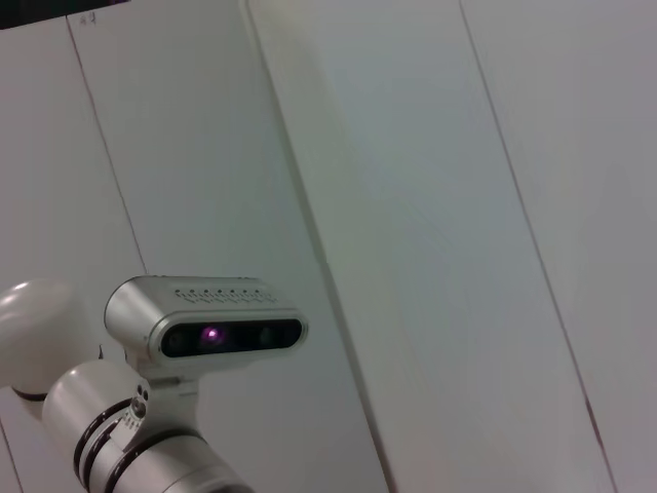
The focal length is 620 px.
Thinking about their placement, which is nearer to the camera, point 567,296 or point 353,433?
point 567,296

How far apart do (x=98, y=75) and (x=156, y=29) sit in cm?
15.9

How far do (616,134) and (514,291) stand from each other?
0.234 metres

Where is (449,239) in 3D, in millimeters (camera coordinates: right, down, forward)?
(140, -12, 767)

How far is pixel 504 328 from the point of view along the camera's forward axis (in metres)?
0.711

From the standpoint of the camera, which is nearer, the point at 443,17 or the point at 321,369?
the point at 443,17

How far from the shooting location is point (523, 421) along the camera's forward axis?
73.6cm

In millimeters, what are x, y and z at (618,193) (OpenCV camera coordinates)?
(222, -44, 492)

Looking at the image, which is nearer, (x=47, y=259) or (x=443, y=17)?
(x=443, y=17)

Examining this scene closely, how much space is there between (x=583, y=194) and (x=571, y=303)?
0.377 feet

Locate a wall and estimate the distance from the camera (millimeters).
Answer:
[430, 204], 785 millimeters

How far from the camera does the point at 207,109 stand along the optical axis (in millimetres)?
1358

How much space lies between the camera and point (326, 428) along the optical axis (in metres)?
1.378

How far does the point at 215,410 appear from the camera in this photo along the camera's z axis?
1.355 meters

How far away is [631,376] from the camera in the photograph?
54.1cm

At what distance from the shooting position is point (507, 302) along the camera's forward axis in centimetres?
68.7

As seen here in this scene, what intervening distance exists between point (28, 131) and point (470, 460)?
42.69 inches

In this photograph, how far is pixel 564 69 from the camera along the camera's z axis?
0.506m
